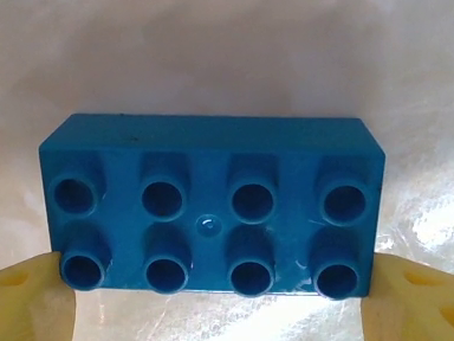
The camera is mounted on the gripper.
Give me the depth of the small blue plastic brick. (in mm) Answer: Somewhere near 85 mm.
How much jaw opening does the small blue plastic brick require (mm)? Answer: 34 mm or so.
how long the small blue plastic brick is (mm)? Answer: Best guess, 61 mm.
